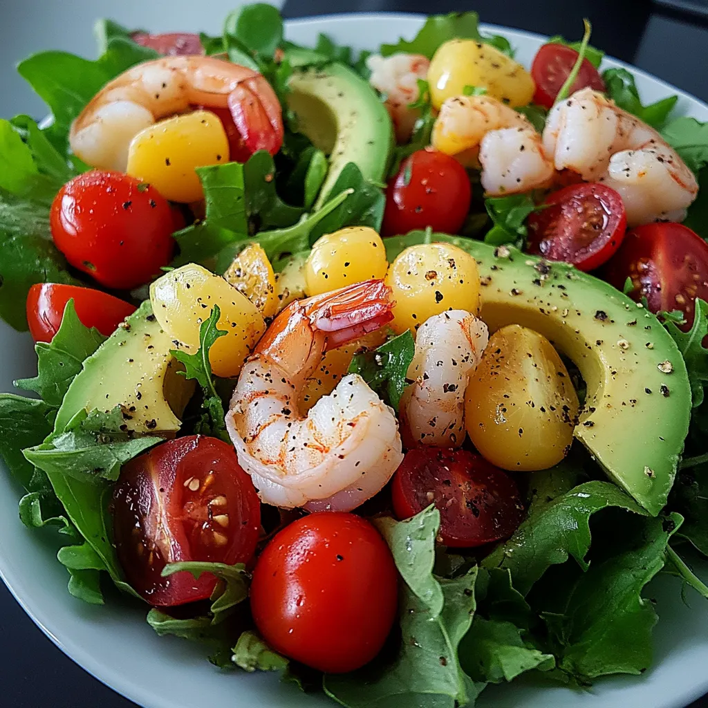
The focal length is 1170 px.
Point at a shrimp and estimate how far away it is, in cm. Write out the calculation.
Position in the image: (332, 424)
Edges: (306, 507), (325, 293)
Apparent size = sqrt((325 - 306)**2 + (507 - 293)**2) = 215 px
Real size ~ 4.2 cm
Distance from the camera = focal length * real size / apparent size = 1170 * 4.2 / 215 = 22.9 cm
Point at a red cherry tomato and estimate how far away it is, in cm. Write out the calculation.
Position in the image: (182, 516)
Edges: (146, 598), (218, 440)
Apparent size = sqrt((218 - 146)**2 + (598 - 440)**2) = 174 px
Real size ~ 3.4 cm
Distance from the camera = focal length * real size / apparent size = 1170 * 3.4 / 174 = 22.9 cm
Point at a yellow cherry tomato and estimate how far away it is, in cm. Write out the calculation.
Position in the image: (521, 402)
Edges: (514, 324), (527, 469)
Apparent size = sqrt((527 - 514)**2 + (469 - 324)**2) = 146 px
Real size ~ 3.0 cm
Distance from the camera = focal length * real size / apparent size = 1170 * 3.0 / 146 = 24.0 cm
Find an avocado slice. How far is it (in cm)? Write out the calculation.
Position in the image: (601, 357)
Edges: (421, 231), (678, 461)
Apparent size = sqrt((678 - 421)**2 + (461 - 231)**2) = 345 px
Real size ~ 7.4 cm
Distance from the camera = focal length * real size / apparent size = 1170 * 7.4 / 345 = 25.1 cm
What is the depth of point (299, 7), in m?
0.500
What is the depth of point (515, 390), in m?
0.244
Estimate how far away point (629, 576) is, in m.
0.236
